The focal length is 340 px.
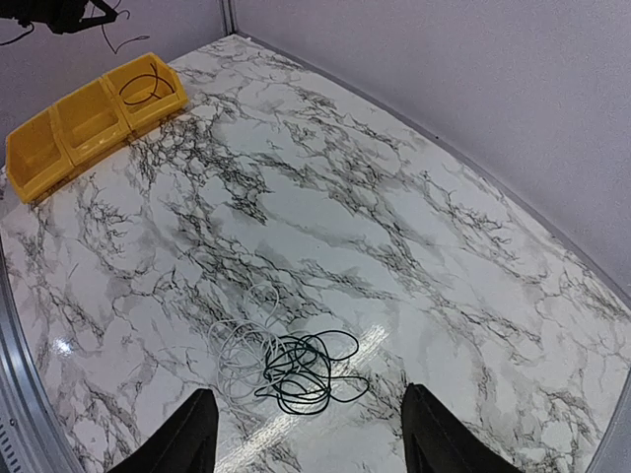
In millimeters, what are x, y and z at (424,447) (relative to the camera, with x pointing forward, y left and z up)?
(75, -32, -58)

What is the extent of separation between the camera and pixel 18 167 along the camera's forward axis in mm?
480

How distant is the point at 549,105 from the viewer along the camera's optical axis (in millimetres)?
371

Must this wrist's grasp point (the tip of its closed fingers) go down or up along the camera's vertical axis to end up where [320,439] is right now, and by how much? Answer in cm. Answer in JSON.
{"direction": "down", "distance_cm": 16.1}

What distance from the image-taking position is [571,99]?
13.30 inches

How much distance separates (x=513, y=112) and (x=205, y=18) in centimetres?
78.7

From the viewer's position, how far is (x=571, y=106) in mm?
345

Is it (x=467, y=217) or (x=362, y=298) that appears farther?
(x=467, y=217)

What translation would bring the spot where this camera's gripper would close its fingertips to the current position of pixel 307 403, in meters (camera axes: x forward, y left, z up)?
(0.237, 0.001, -0.128)

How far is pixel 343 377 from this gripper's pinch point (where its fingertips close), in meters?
0.275

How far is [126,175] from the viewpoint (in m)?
0.507

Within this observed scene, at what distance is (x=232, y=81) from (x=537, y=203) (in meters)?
0.629

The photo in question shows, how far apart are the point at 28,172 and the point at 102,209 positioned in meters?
0.253

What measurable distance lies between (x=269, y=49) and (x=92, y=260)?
60.9 centimetres

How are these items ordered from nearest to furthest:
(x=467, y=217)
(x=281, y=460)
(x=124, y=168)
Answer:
(x=281, y=460)
(x=467, y=217)
(x=124, y=168)

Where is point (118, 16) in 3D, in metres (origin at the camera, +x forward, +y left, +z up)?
(0.597, 0.441, 0.509)

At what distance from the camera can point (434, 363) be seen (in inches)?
13.85

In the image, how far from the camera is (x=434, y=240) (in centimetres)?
44.0

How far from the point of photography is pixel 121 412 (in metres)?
0.314

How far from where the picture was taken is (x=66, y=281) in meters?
0.402

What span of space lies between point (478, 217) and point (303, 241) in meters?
0.263

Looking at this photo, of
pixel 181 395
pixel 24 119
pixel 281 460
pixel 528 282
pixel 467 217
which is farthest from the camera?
pixel 24 119

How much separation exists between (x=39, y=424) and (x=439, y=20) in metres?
0.797

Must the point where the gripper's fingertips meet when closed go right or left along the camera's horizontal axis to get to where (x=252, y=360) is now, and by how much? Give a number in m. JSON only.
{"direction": "left", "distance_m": 0.061}

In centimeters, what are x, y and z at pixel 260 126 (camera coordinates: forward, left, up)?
(56.6, 8.1, 18.6)

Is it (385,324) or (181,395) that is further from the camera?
(385,324)
